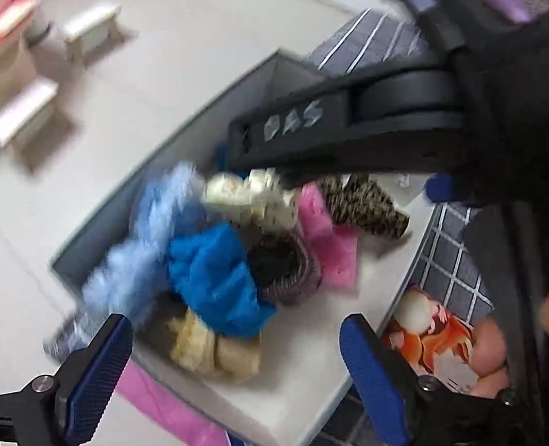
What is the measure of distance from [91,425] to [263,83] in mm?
310

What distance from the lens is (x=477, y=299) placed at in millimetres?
316

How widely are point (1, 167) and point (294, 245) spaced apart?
1265 mm

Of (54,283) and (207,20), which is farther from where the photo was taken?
(207,20)

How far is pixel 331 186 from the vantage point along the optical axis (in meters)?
0.289

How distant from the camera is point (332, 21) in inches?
57.52

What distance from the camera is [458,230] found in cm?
35.2

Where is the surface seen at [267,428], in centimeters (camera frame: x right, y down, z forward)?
(-0.1, 17.8, 23.6)

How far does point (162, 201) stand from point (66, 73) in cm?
143.4

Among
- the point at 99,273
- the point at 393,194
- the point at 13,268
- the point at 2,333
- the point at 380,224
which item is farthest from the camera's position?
the point at 13,268

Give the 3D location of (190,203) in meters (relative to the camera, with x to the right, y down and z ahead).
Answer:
(-0.057, -0.013, 0.209)

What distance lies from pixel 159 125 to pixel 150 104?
0.401 feet

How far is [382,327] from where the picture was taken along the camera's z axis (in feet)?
0.643

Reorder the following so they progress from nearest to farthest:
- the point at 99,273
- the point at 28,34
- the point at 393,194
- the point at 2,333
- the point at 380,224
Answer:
the point at 99,273
the point at 380,224
the point at 393,194
the point at 2,333
the point at 28,34

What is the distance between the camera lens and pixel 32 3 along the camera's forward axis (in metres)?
0.710

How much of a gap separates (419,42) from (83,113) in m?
1.148

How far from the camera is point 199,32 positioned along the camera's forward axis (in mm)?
1304

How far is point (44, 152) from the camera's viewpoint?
92.8 centimetres

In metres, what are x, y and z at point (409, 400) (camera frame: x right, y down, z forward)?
(0.036, 0.045, 0.068)

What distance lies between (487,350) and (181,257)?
18.5cm

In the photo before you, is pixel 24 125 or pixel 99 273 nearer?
pixel 99 273

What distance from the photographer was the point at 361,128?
0.070 metres

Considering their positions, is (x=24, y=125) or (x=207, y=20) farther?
(x=207, y=20)
